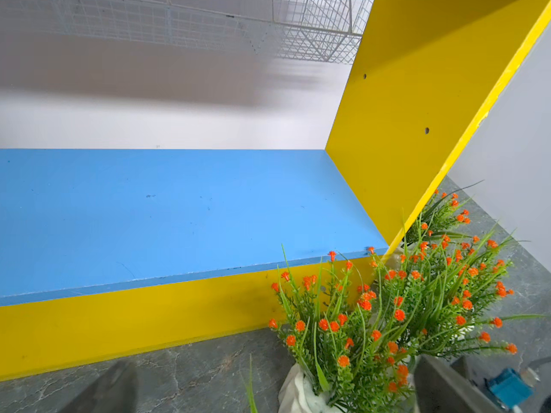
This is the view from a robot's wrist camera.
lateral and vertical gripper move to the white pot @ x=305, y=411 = Right by 0.034 metres and down by 0.195 metres
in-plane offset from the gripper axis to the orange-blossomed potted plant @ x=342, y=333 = Right by 0.063 metres and down by 0.113 metres
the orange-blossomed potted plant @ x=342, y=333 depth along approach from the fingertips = 0.118 metres
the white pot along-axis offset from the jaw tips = 0.105 metres
